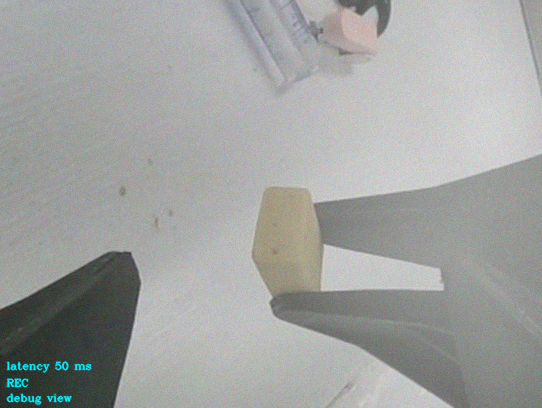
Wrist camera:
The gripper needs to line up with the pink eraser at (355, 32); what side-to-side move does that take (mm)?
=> The lateral offset of the pink eraser at (355, 32) from the gripper fingertips is 34 millimeters right.
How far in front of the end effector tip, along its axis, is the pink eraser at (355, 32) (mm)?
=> Along where the gripper points, the separation between its tips and the pink eraser at (355, 32) is 283 millimeters.
